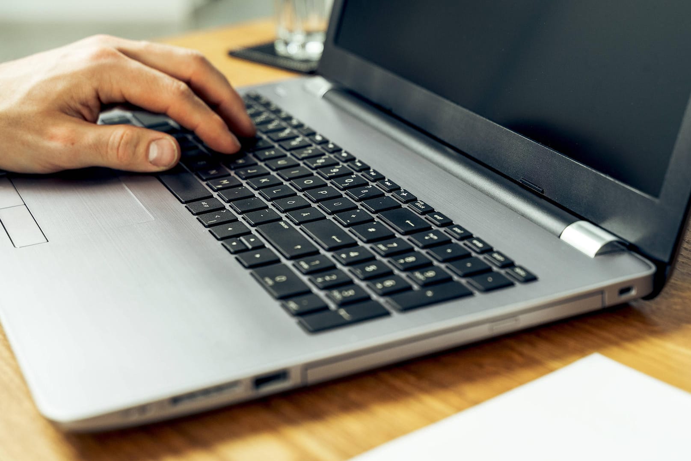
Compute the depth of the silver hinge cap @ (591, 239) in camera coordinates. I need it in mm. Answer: Maybe 497 mm.
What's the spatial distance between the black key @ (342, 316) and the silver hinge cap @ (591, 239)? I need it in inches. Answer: It comes to 5.1 in.
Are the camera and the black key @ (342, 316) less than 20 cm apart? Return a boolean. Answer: False
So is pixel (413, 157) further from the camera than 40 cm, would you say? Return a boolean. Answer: True
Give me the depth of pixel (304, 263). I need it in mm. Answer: Looks like 486 mm.
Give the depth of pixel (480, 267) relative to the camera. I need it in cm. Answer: It's 48.2 cm away.
